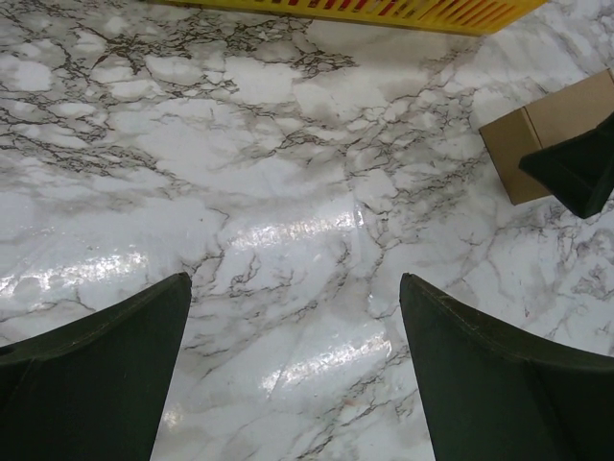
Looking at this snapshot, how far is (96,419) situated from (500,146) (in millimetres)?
413

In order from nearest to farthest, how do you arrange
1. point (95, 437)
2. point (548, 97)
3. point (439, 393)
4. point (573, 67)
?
1. point (95, 437)
2. point (439, 393)
3. point (548, 97)
4. point (573, 67)

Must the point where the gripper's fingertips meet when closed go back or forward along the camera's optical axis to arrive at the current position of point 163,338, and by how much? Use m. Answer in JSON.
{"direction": "back", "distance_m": 0.027}

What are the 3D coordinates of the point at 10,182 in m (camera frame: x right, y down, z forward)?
(-0.184, -0.032, 0.228)

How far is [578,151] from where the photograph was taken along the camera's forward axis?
27.5 cm

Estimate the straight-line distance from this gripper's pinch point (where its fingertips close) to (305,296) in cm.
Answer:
14.7

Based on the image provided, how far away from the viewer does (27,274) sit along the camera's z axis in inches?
8.84

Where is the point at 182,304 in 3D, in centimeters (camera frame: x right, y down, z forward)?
(-4.8, 2.6, 14.1)

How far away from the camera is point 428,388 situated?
115 mm

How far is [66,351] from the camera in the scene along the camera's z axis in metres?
0.075

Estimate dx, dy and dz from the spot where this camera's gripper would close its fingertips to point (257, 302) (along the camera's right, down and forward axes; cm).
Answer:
(-3.2, 3.1, 12.8)

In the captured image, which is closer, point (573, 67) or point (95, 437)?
point (95, 437)

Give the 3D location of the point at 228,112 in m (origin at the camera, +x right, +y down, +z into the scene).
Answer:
(-0.063, -0.095, 0.292)

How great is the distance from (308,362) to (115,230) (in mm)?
166

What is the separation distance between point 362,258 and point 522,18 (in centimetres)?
39.6

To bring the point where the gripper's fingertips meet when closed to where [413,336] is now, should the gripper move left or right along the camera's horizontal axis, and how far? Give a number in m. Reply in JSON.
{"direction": "right", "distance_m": 0.043}

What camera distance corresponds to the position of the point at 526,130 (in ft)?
1.176

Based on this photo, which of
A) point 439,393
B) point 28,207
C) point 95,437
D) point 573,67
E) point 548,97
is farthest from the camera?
point 573,67

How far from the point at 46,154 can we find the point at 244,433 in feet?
0.745

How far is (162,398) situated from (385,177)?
270mm

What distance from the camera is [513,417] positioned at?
67 millimetres

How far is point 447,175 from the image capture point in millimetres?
372

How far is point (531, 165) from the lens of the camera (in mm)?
318

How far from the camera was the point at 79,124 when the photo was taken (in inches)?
9.80

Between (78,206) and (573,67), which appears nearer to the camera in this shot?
(78,206)

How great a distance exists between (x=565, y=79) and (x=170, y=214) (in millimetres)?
518
